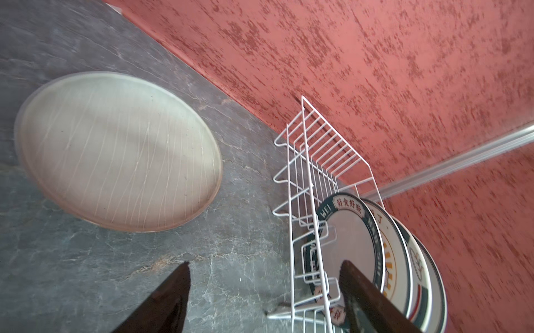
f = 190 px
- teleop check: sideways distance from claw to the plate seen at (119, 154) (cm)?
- left: 17.0 cm
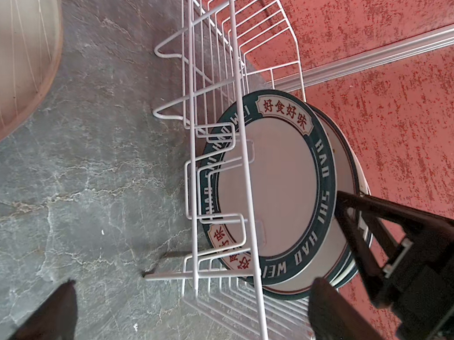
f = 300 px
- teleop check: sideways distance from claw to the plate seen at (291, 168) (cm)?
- right: 9.4 cm
